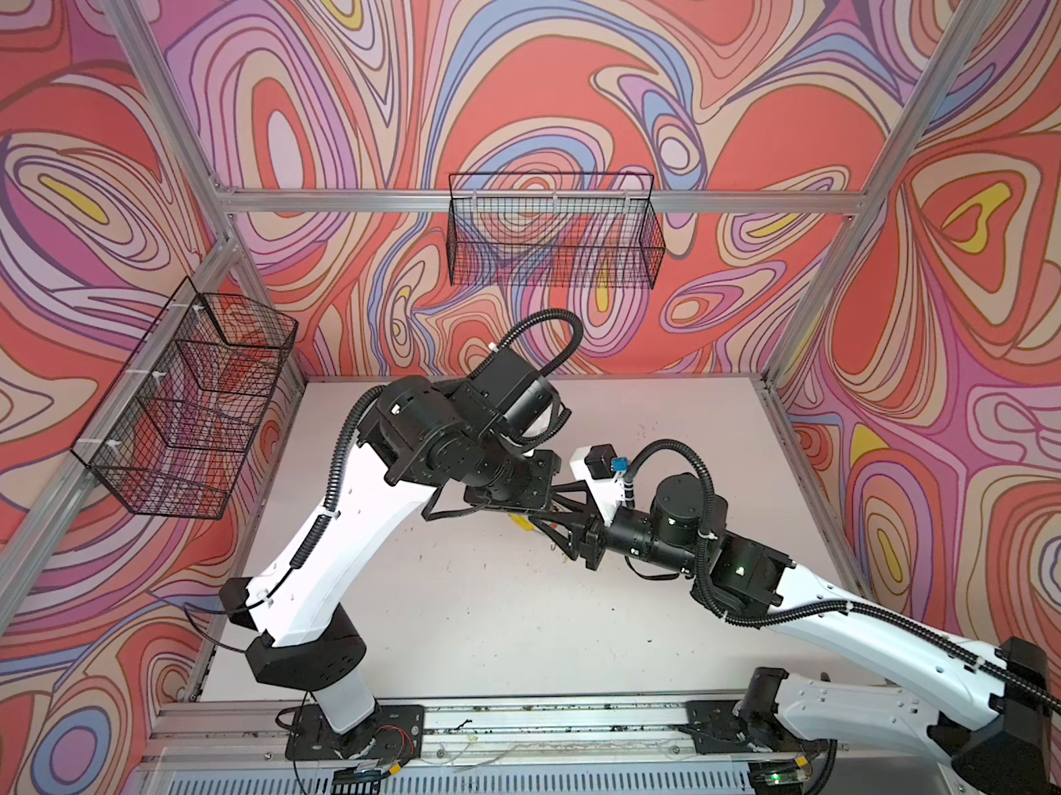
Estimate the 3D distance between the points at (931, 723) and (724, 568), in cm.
23.4
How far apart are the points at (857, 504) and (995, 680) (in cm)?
62.9
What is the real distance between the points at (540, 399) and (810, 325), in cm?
97.2
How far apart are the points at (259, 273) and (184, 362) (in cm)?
33.3
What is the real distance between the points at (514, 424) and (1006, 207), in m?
0.77
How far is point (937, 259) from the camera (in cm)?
78.9
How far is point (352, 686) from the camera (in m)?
0.59
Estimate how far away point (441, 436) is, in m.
0.37
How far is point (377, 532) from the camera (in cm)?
41.0
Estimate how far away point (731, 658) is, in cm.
82.5
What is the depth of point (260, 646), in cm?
39.3
